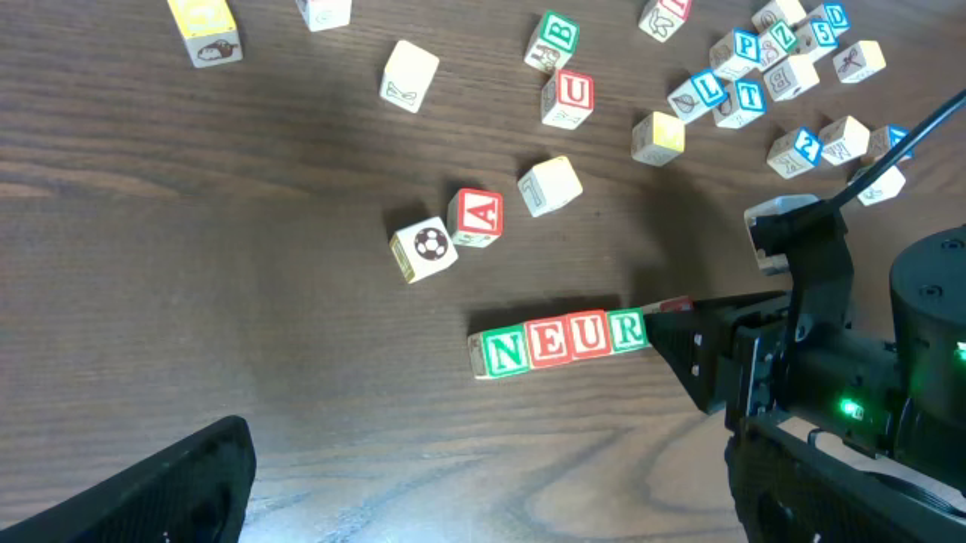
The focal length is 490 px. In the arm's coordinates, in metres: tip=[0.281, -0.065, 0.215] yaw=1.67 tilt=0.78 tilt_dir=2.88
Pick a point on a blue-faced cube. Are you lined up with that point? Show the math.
Blue-faced cube: at (743, 107)
Going straight down, the gripper lands at: (361, 415)
Gap right in the picture ≈ 0.300 m
Gap up in the picture ≈ 0.261 m
Picture right, in the arm's axes = (cos(yaw), sin(yaw)) = (cos(1.67), sin(1.67)) = (-0.099, 0.995)
Picture up, in the arm's axes = (-sin(yaw), cos(yaw)) = (-0.995, -0.099)
Move = gap right × picture right + gap up × picture up = 0.300 × (-0.099, 0.995) + 0.261 × (-0.995, -0.099) = (-0.289, 0.273) m
Target = tip + move = (0.281, -0.065) + (-0.289, 0.273) = (-0.008, 0.208) m
Distance to move = √((-0.289)² + 0.273²) = 0.398 m
Lined up (within 0.02 m)? 0.398 ≥ 0.02, so no
